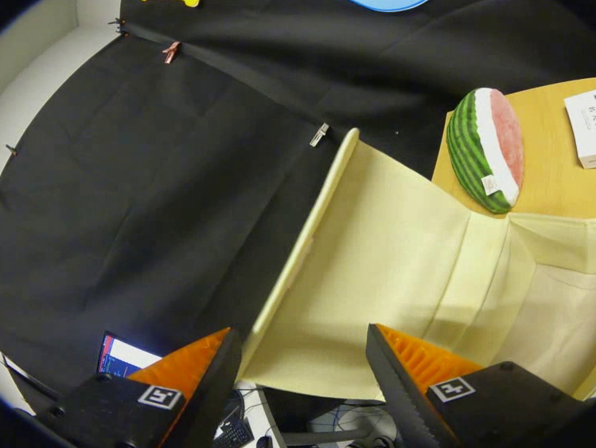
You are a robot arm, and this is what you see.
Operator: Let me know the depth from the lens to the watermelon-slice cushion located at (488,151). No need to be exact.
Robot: Around 34 cm.
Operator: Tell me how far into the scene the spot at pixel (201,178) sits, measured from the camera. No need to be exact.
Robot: Around 79 cm.
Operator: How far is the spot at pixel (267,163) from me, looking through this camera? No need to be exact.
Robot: Around 87 cm.
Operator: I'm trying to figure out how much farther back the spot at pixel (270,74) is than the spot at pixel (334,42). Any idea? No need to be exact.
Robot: Around 22 cm.
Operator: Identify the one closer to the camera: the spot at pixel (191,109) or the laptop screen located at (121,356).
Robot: The laptop screen located at (121,356).
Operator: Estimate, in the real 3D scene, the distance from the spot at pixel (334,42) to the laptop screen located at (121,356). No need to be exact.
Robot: Around 112 cm.
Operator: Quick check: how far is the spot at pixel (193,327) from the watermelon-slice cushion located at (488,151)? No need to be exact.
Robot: Around 98 cm.
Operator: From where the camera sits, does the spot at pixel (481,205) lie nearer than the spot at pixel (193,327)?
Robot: Yes.
